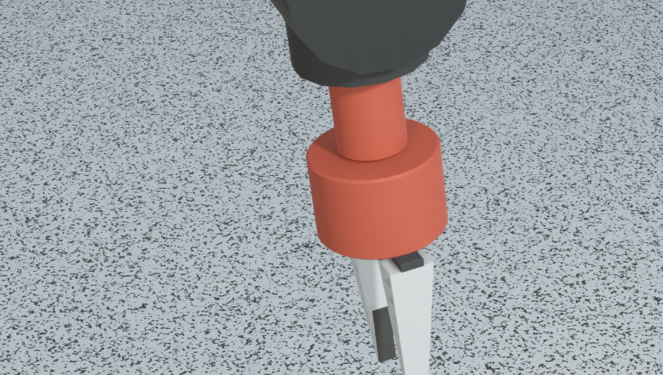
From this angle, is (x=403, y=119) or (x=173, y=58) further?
(x=173, y=58)

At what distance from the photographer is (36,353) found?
2.554 metres

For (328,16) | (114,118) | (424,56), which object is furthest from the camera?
(114,118)

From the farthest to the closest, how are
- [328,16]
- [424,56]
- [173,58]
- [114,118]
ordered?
[173,58] → [114,118] → [424,56] → [328,16]

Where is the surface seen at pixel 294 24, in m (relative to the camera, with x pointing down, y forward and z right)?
(-0.089, 0.892, -0.020)

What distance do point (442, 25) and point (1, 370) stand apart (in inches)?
68.19

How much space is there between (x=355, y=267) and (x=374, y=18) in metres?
0.238

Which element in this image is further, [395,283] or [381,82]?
[395,283]

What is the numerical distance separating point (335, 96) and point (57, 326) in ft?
5.644

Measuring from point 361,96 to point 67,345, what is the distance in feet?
5.534

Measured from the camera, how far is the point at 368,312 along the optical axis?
3.609 feet

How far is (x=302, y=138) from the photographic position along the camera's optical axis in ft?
10.457

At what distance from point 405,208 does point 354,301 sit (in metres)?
1.697

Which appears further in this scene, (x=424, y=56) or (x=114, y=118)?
(x=114, y=118)

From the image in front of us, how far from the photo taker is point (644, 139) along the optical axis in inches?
125.01

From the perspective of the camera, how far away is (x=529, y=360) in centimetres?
252.9

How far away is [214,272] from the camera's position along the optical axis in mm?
2760

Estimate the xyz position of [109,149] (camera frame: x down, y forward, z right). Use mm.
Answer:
(-73, 3152, -426)

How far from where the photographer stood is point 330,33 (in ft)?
2.958

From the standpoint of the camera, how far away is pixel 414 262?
1.000 metres

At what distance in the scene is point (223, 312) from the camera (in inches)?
104.45

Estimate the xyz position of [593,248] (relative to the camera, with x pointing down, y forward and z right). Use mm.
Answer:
(104, 2821, 452)

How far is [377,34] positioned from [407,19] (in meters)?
0.019
